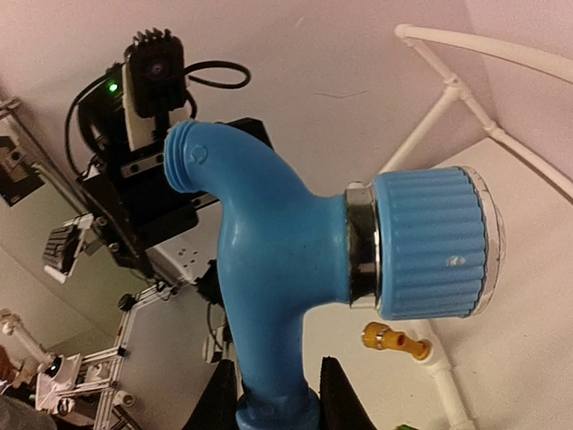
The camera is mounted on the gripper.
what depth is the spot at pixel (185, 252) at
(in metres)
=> Roughly 0.596 meters
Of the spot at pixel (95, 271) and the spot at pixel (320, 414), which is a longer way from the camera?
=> The spot at pixel (95, 271)
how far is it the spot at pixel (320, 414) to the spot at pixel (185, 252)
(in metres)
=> Roughly 0.565 meters
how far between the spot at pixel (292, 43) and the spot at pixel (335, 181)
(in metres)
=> Roughly 0.347 meters
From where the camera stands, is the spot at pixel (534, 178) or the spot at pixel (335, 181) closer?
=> The spot at pixel (534, 178)
